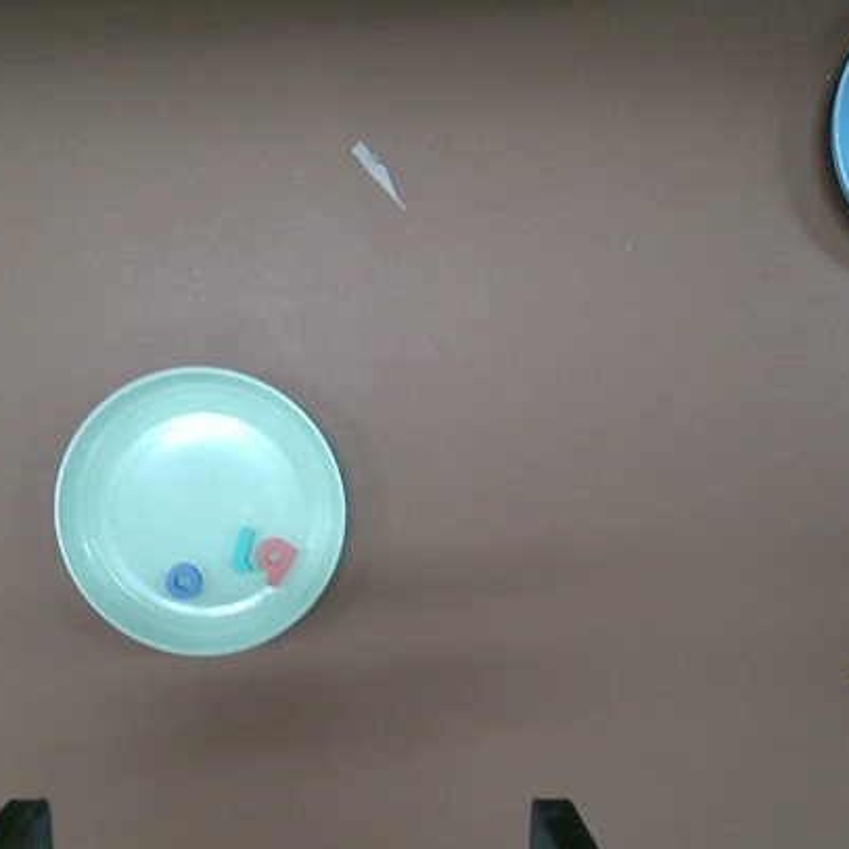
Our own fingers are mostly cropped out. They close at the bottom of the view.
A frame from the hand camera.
Operator: Please tell me the depth of the green plate located at (153, 505) as seen from the camera. Give it in cm. Number only.
Robot: 57.1
Operator: Move the jaws to point at the green plate located at (153, 505): how far each way, in cm? Number only. Use signs: + is right and up.
Robot: (-12.5, 3.1)
